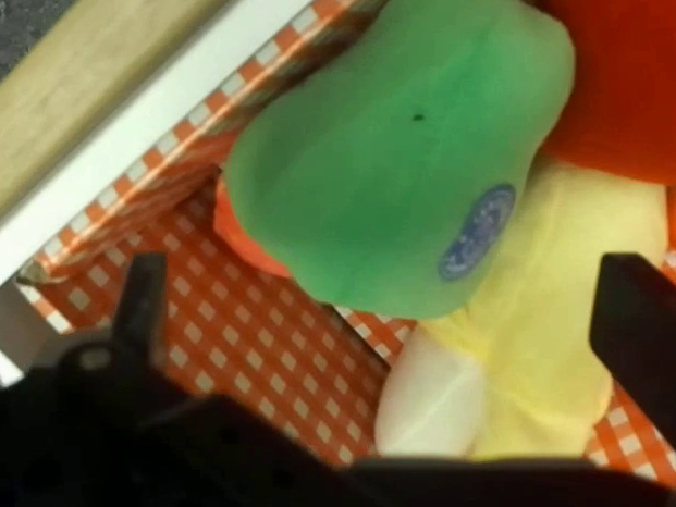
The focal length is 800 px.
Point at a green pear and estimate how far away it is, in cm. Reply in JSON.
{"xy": [395, 144], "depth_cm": 16.6}
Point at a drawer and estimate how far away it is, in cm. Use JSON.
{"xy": [73, 78], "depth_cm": 15.4}
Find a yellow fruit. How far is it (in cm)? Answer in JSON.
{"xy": [548, 338], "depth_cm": 22.4}
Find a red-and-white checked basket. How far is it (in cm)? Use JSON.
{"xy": [269, 338], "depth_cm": 25.9}
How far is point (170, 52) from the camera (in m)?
0.170
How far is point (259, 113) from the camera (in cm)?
19.3
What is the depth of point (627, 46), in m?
0.176
